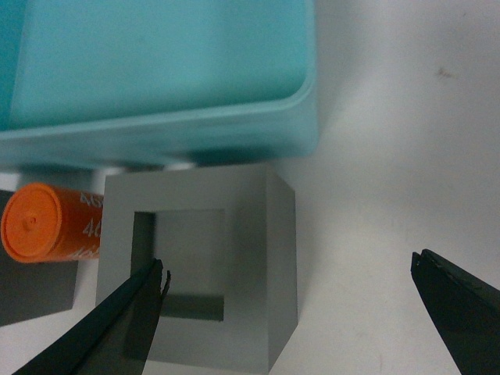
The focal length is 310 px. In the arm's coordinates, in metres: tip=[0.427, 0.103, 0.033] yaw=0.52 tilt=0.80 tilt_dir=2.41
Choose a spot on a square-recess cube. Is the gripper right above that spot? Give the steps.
Square-recess cube: at (224, 219)
Going straight down, the gripper lands at: (312, 262)
Error right in the picture ≈ -0.031 m
Error up in the picture ≈ 0.019 m
Picture right, in the arm's axes = (cos(yaw), sin(yaw)) = (cos(0.52), sin(0.52)) = (0.868, 0.497)
Picture up, in the arm's axes = (-sin(yaw), cos(yaw)) = (-0.497, 0.868)
Move = error right × picture right + error up × picture up = -0.031 × (0.868, 0.497) + 0.019 × (-0.497, 0.868) = (-0.036, 0.001) m
Target = tip + move = (0.427, 0.103) + (-0.036, 0.001) = (0.391, 0.104) m
Length of the move = √((-0.036)² + 0.001²) = 0.036 m
Lined up (within 0.02 m)? 0.036 ≥ 0.02, so no
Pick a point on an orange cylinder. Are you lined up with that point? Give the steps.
Orange cylinder: at (51, 223)
Going straight down, the gripper lands at: (312, 262)
Error right in the picture ≈ -0.136 m
Error up in the picture ≈ 0.019 m
Picture right, in the arm's axes = (cos(yaw), sin(yaw)) = (cos(0.52), sin(0.52)) = (0.868, 0.497)
Picture up, in the arm's axes = (-sin(yaw), cos(yaw)) = (-0.497, 0.868)
Move = error right × picture right + error up × picture up = -0.136 × (0.868, 0.497) + 0.019 × (-0.497, 0.868) = (-0.127, -0.051) m
Target = tip + move = (0.427, 0.103) + (-0.127, -0.051) = (0.300, 0.052) m
Length of the move = √((-0.127)² + (-0.051)²) = 0.137 m
Lined up (within 0.02 m)? 0.137 ≥ 0.02, so no
